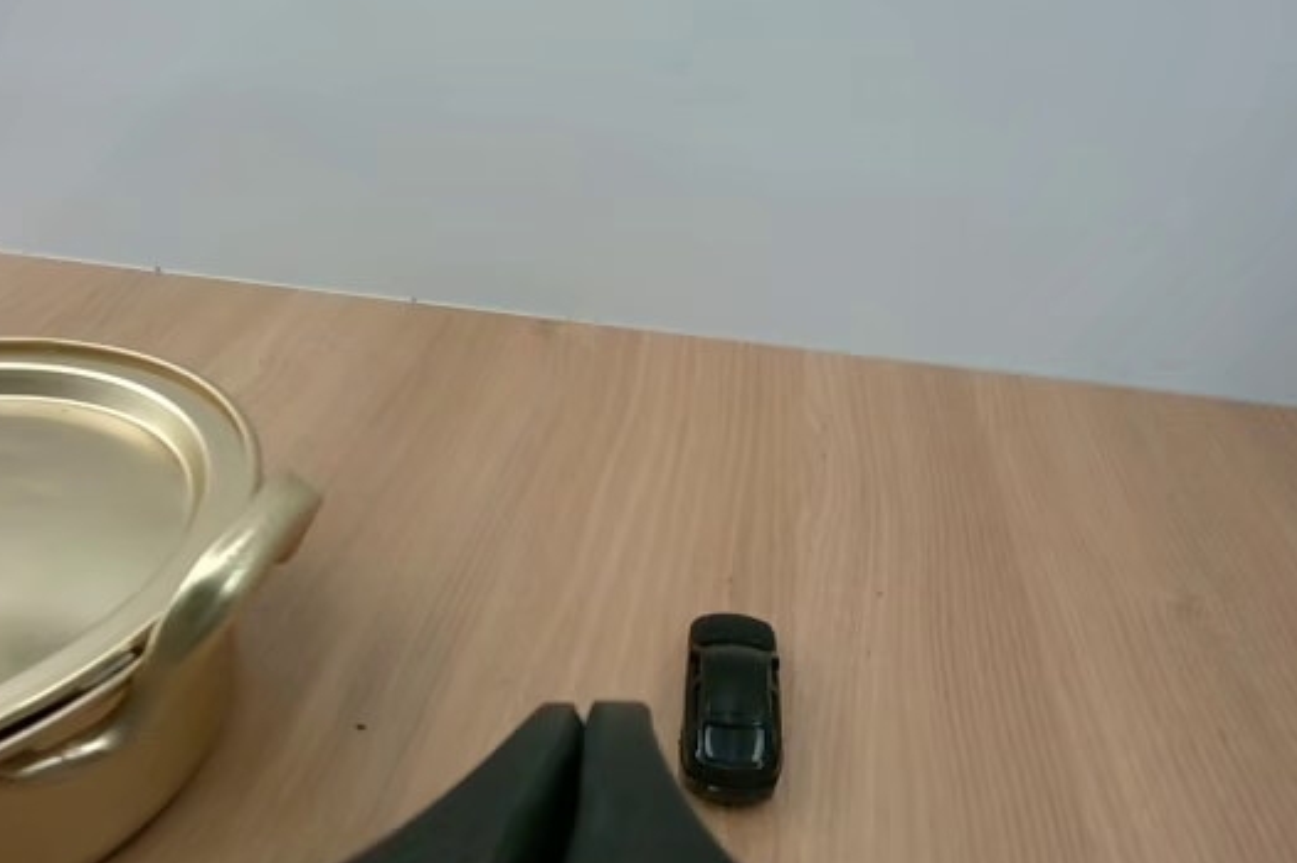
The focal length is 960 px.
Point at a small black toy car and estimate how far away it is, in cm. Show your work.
Position in the image: (731, 706)
Opposite edges: (684, 708), (780, 708)
Span in pixels = 780 - 684 = 96 px
Actual span: about 2.6 cm
Distance = focal length * actual span / span in pixels = 960 * 2.6 / 96 = 26.0 cm
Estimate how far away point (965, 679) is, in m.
0.31
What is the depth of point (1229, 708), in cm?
30.4
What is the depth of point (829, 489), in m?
0.39
